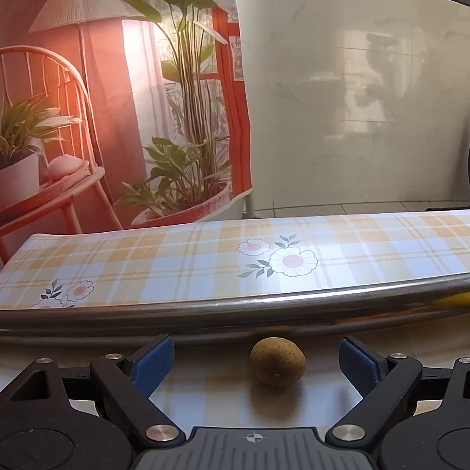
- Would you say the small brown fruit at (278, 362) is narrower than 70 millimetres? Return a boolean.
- True
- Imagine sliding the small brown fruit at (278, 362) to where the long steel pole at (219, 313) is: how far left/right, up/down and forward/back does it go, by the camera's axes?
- Left 32 millimetres, up 21 millimetres, forward 23 millimetres
